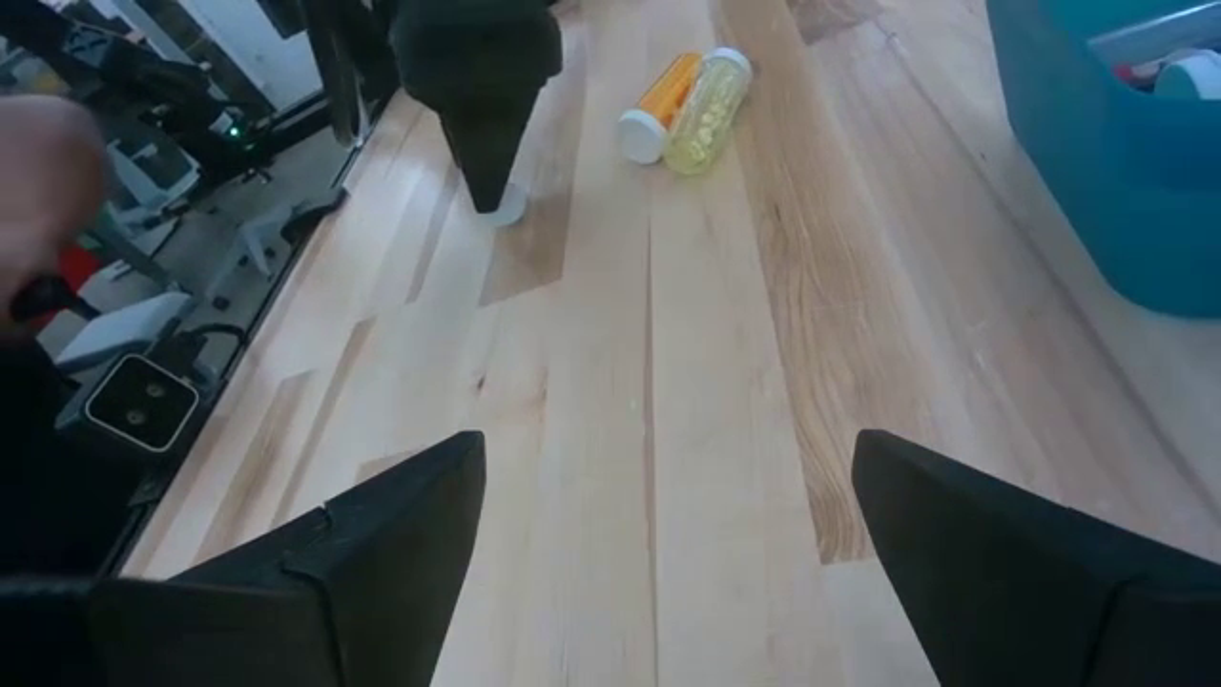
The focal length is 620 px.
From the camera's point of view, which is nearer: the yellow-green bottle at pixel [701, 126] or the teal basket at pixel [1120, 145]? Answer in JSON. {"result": "teal basket"}
